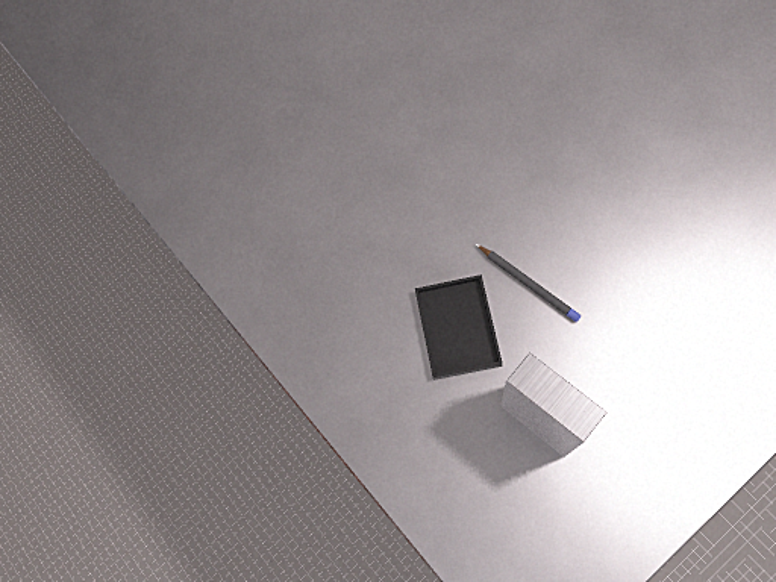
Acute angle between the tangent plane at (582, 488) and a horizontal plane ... 0 deg
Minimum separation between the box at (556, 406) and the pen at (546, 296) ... 7.5 centimeters
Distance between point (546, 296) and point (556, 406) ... 16.2 centimeters
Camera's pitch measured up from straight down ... 20 deg
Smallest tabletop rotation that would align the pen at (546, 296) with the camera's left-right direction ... 41 deg
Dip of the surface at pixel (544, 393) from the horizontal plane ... 0 deg
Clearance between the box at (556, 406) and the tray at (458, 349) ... 2.1 centimeters
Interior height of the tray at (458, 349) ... 0.8 centimeters
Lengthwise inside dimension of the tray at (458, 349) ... 8.2 centimeters
